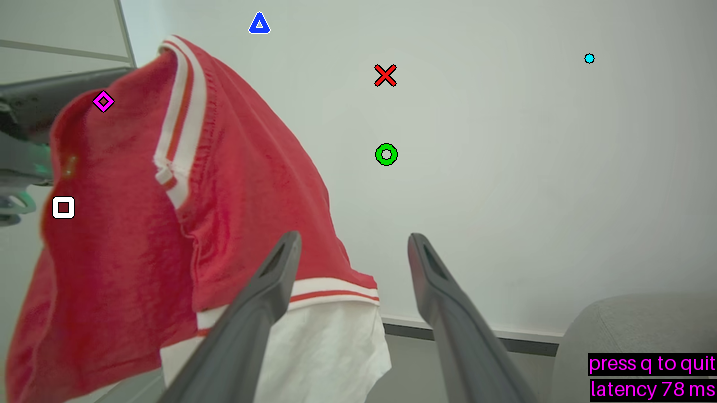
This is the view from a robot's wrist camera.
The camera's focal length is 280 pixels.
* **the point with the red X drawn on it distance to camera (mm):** 625
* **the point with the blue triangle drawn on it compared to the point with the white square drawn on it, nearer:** point with the white square drawn on it
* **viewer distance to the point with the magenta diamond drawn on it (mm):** 126
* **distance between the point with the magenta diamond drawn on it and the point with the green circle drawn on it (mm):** 603
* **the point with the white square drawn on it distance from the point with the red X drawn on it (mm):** 636
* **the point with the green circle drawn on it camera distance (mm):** 686
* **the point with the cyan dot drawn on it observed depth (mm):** 483
